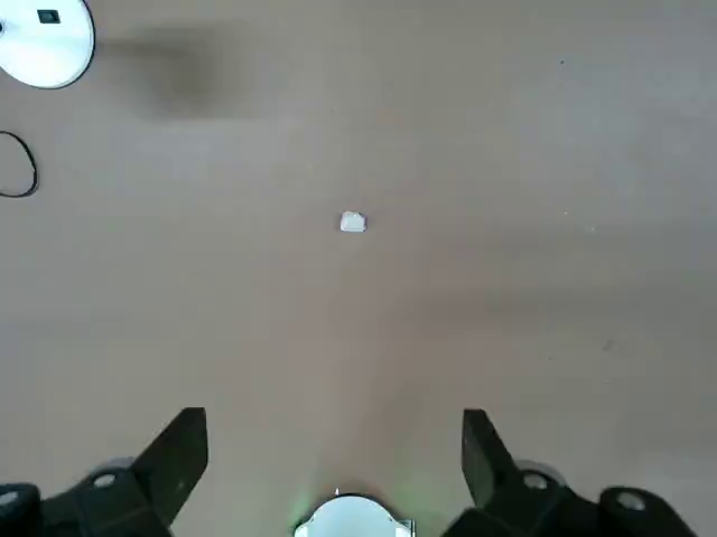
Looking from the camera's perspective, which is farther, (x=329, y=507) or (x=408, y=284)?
(x=329, y=507)

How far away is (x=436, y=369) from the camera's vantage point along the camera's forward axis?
650 millimetres

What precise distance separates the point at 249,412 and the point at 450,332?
1.097ft

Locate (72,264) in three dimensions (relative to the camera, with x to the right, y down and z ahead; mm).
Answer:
(-423, -15, 633)

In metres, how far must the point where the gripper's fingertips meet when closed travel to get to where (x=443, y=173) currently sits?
0.485

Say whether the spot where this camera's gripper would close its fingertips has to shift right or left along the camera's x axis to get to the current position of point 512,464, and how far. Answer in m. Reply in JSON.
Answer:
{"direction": "right", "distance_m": 0.046}

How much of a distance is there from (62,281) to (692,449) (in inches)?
39.01

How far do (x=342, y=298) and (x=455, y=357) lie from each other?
190 mm

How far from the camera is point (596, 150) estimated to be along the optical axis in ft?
1.884

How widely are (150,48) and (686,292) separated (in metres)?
0.807

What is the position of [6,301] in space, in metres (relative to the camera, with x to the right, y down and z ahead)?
(-0.534, 0.040, 0.649)

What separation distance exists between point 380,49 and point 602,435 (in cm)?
65.1

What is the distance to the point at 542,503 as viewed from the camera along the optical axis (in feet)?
0.290

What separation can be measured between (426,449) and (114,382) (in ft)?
1.633

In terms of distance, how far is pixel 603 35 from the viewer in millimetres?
543

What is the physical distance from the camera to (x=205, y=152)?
0.591 metres

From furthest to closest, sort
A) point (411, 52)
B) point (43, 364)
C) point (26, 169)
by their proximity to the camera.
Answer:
1. point (43, 364)
2. point (26, 169)
3. point (411, 52)

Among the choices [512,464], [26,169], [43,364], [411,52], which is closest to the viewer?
[512,464]

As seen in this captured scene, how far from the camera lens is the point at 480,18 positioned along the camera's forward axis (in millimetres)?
543

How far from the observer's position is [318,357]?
65.1cm

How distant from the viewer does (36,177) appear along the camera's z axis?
60.6cm

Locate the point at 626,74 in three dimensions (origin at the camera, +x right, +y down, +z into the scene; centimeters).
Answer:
(34.2, -25.7, 55.2)

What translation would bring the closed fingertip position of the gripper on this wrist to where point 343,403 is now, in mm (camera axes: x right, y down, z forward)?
(-18, 147, 511)

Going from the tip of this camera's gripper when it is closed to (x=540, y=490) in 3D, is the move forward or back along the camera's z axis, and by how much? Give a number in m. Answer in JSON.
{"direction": "back", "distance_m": 0.064}

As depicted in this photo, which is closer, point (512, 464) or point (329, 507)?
point (512, 464)

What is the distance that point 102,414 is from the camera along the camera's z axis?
68.6 cm

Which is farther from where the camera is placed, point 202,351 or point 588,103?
point 202,351
